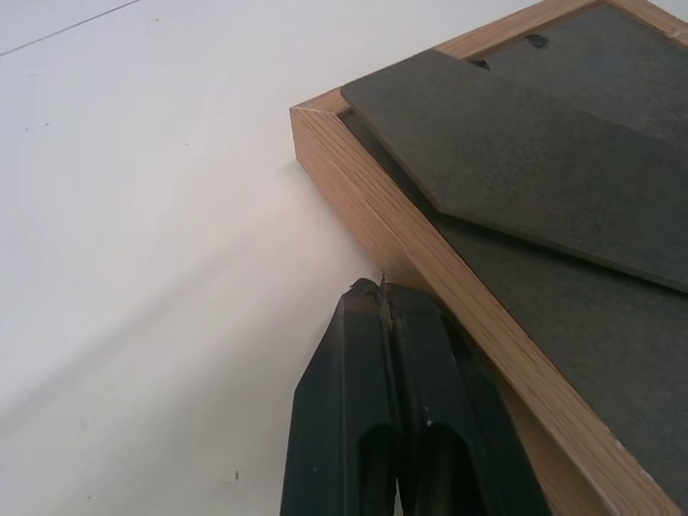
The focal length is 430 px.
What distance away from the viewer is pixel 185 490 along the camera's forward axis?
84mm

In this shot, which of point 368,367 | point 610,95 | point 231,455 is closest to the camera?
point 368,367

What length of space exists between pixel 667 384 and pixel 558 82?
0.286 ft

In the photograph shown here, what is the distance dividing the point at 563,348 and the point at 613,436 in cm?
1.6

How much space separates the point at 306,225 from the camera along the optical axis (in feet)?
0.379

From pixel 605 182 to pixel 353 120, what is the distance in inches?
2.38

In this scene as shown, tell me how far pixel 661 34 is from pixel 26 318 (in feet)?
0.672

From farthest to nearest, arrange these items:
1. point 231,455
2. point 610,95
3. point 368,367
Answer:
point 610,95
point 231,455
point 368,367

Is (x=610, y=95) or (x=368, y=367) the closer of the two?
(x=368, y=367)

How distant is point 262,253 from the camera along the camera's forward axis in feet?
0.365

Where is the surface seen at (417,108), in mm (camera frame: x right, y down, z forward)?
(18, -37, 102)

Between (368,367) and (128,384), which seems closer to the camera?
(368,367)

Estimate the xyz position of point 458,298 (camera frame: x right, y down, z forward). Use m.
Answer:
(0.022, 0.007, 0.081)

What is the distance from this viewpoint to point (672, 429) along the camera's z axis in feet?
0.237

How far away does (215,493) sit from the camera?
3.30 inches

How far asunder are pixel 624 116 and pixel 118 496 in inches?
6.03

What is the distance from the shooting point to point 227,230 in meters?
0.115

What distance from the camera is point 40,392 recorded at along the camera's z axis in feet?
0.306

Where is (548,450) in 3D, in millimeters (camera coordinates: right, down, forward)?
(35, 32, 71)

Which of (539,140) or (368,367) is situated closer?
(368,367)

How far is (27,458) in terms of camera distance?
0.285 feet

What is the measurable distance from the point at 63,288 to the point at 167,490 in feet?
0.185

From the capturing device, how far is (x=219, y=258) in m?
0.110
